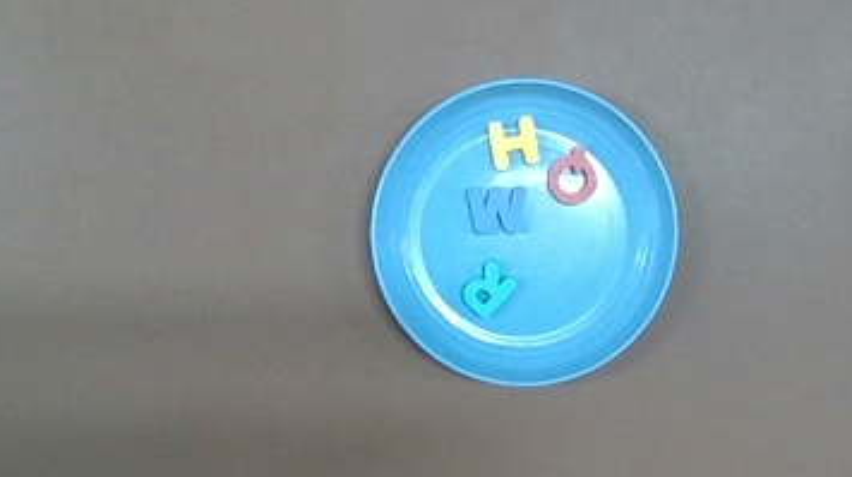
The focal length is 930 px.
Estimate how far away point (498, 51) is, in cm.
60.7
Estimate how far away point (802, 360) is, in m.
0.63
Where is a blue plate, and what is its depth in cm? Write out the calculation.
Pixel: (524, 207)
Endpoints: (373, 232), (678, 232)
Apparent size = 678 − 373 = 305 px
Physical size ≈ 19.6 cm
Depth = focal length × physical size / apparent size = 930 × 19.6 / 305 = 59.8 cm
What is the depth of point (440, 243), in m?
0.62
